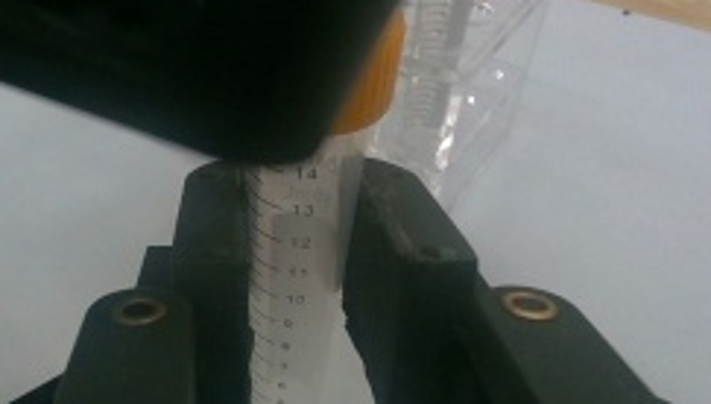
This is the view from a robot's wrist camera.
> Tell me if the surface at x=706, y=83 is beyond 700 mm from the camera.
No.
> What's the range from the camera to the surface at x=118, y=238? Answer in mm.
231
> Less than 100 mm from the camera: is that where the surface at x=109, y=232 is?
No.
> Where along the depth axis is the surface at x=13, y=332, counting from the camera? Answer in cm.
19.7
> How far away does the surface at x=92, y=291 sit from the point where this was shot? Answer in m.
0.212
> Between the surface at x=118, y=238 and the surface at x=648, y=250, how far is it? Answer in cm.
19.6
